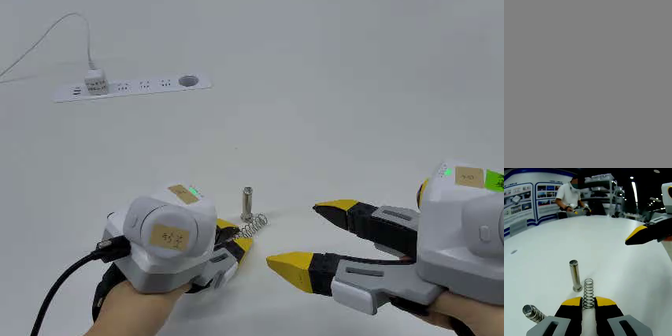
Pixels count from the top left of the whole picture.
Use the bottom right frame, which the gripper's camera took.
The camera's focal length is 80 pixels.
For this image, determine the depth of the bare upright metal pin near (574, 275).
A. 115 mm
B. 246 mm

A

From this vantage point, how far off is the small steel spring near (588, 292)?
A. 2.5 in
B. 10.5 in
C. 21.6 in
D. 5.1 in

D

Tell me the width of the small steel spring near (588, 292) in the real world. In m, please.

0.016 m

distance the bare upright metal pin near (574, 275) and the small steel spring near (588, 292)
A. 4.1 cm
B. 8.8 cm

A

